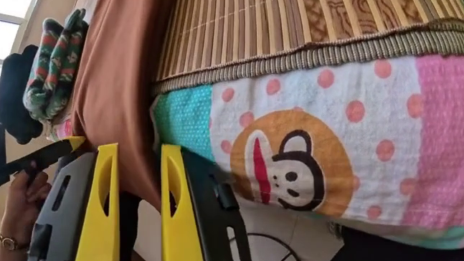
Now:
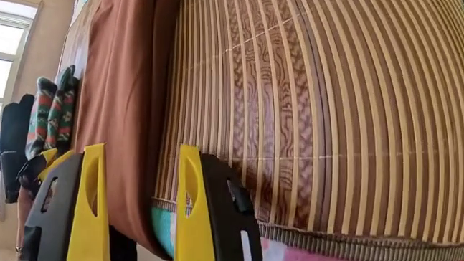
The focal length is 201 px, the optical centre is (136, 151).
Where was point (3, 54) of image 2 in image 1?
[11, 17]
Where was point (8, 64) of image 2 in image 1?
[16, 27]
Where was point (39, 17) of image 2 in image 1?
out of view
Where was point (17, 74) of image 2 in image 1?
[23, 36]
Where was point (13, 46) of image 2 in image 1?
[22, 10]
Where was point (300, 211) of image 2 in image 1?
moved
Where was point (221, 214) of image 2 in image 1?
on the gripper
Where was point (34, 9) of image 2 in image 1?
out of view
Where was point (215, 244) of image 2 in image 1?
on the gripper
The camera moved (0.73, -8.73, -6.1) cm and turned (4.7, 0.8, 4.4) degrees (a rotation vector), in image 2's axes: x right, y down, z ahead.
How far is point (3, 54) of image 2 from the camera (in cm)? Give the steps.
In image 1: (11, 17)
Lens distortion: too large to triangulate
Estimated depth ≈ 136.8 cm
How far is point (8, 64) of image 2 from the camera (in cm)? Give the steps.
In image 1: (16, 27)
Lens distortion: too large to triangulate
Estimated depth ≈ 141.0 cm
